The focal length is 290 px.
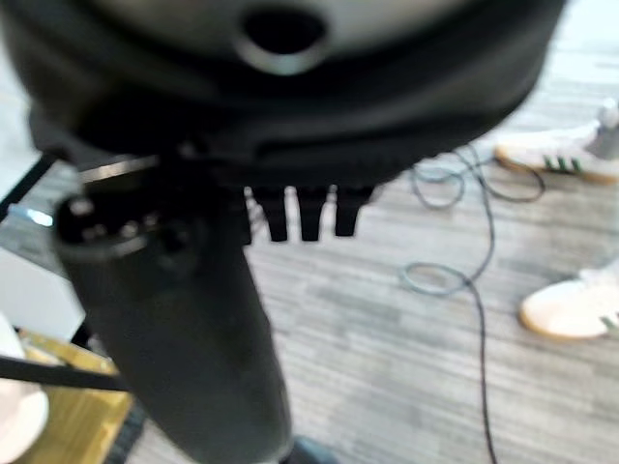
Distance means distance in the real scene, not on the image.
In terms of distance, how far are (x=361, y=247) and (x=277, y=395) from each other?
1.978 ft

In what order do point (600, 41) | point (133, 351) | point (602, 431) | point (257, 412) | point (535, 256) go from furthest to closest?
point (600, 41), point (535, 256), point (602, 431), point (257, 412), point (133, 351)

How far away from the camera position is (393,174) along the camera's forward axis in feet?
0.25

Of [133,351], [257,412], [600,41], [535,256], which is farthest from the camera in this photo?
[600,41]

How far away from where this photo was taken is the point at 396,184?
2.590 feet

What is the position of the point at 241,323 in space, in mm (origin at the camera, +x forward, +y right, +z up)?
(100, -24, -29)

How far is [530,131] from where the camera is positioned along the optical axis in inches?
30.79

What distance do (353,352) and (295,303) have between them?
0.17 metres

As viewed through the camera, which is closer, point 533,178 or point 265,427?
point 265,427

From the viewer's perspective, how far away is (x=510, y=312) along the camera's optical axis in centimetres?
58.1

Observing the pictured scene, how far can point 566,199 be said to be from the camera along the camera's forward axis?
0.67 meters

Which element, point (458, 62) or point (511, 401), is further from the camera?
point (511, 401)

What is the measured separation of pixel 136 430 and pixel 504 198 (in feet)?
3.21

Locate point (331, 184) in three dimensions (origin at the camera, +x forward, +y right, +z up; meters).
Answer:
(0.078, 0.006, 0.015)

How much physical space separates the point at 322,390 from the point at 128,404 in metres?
0.36

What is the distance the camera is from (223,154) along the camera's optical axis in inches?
2.55

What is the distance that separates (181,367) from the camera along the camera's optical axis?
0.293 feet

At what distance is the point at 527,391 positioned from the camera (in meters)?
0.51

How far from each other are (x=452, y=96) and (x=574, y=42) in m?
1.31

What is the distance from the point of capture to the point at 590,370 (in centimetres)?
50.8

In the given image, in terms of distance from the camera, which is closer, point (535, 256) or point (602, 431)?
point (602, 431)

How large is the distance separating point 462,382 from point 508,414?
0.08m

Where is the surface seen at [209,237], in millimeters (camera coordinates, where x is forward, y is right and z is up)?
(80, -28, 1)
